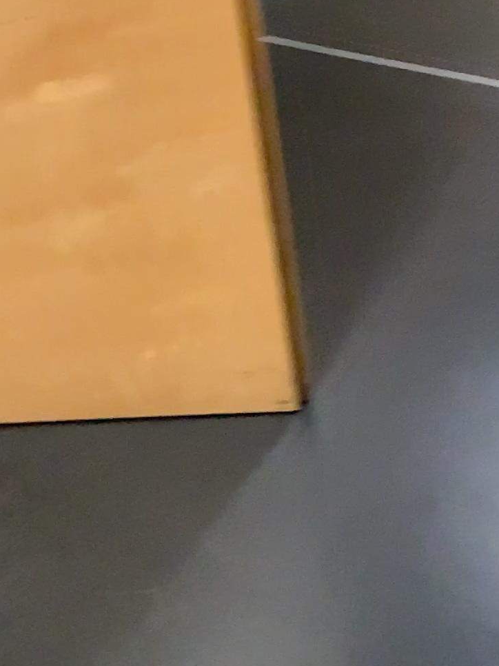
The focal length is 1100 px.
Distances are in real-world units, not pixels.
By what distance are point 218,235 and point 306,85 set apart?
1.08 m

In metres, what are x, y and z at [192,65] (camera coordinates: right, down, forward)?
(-0.07, -0.34, 1.36)

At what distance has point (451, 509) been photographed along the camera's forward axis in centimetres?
162

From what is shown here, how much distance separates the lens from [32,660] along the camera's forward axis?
5.06 feet

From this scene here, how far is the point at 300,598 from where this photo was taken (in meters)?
1.55

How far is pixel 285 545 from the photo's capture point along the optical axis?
5.32 ft

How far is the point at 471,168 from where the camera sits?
7.22 ft

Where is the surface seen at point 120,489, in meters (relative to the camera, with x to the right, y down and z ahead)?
(-0.20, 0.24, 1.74)

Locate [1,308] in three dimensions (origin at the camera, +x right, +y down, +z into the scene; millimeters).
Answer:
(-376, -38, 1677)

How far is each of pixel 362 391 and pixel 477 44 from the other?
3.77 ft

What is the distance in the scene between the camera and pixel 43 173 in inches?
58.7

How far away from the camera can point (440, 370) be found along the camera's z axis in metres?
1.82

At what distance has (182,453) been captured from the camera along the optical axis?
5.83 feet

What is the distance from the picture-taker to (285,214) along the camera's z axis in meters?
2.14
